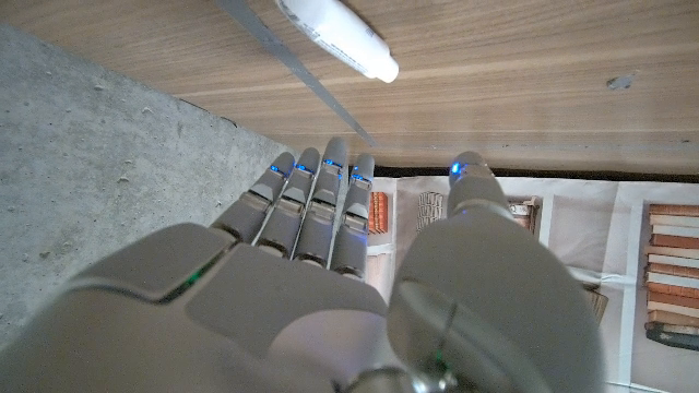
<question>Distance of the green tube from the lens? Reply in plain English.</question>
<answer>I can't find the green tube in this picture.</answer>
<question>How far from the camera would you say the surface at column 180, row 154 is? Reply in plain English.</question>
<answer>The surface at column 180, row 154 sits 36.0 centimeters from the camera.</answer>
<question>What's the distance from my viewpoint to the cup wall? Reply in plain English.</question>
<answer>No cup wall in view, so I can't say.</answer>
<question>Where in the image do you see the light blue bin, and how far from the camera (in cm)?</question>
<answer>I can't answer that: there isn't a light blue bin in the photo.</answer>
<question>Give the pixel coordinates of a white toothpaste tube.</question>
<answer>column 333, row 34</answer>
